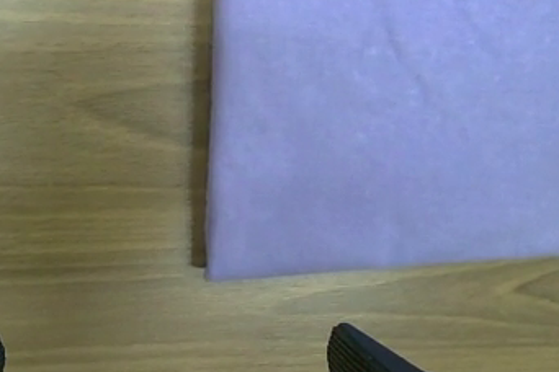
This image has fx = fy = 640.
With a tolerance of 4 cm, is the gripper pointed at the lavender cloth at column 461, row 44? No.
